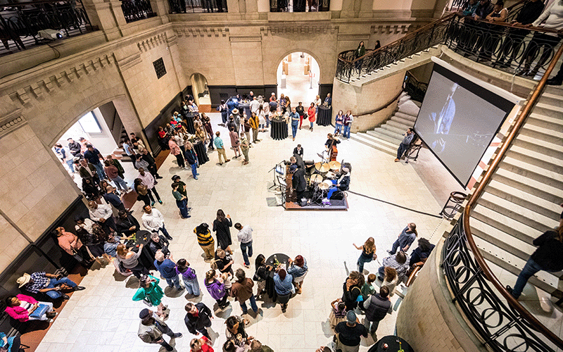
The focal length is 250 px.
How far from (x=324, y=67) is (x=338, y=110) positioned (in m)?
3.05

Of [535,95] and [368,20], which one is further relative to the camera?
[368,20]

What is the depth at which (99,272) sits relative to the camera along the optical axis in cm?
682

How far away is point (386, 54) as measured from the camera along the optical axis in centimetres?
1107

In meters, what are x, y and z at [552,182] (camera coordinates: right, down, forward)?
(5.21, 0.13, 4.79)

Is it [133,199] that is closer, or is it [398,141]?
[133,199]

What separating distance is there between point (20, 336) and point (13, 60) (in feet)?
20.3

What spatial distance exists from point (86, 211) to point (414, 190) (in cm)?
1102

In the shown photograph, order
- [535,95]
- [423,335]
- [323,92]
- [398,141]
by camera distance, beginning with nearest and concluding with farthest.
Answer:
[423,335], [535,95], [398,141], [323,92]

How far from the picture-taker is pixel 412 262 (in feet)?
19.5

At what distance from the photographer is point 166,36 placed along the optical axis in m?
12.7

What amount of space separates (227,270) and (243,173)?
468 centimetres

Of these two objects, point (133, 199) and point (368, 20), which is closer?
point (133, 199)

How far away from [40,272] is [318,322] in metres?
6.87

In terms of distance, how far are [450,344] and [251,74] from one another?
1463 cm

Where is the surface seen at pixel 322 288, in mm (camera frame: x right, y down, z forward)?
(1020, 2799, 6184)

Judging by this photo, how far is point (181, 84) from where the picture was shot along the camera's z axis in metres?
14.6

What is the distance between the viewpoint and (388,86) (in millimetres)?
11945

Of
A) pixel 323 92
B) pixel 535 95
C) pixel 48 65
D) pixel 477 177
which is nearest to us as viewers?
pixel 535 95

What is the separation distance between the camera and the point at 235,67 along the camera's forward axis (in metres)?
14.6

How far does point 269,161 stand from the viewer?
35.9ft

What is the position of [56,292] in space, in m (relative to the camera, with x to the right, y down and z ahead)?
(-5.31, 2.75, 5.90)

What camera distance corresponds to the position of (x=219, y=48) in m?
14.0
